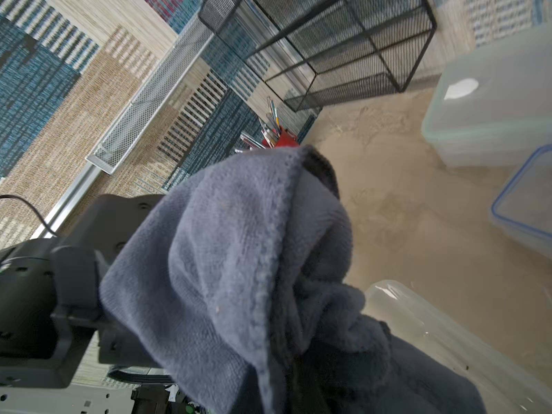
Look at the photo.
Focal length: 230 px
Q1. Let me know the depth of pixel (235, 119). A rough figure will do. Tell me briefly.
A1. The depth is 0.69 meters.

Q2. Tell me the distance from the viewpoint to pixel (10, 95). A rough figure will do. Tell me briefly.
A2. Maybe 0.48 meters.

Q3. How much distance separates the camera from pixel (50, 174)? A rough figure will do. Tell me briefly.
A3. Its depth is about 0.53 meters.

Q4. Which is farther out, pixel (515, 238) or pixel (127, 104)? Tell me briefly.
A4. Pixel (127, 104) is further.

Q5. Estimate the camera's range to pixel (237, 67). A rough figure will do. Tell me briefly.
A5. About 0.66 meters from the camera.

Q6. What's the range from the camera to pixel (245, 108)? A rough figure will do. Tell me briefly.
A6. 0.70 meters, roughly.

Q7. Judging from the image, how far is pixel (50, 174) from pixel (127, 104)? A rough figure will do. Tell me briefly.
A7. It's about 0.23 meters.

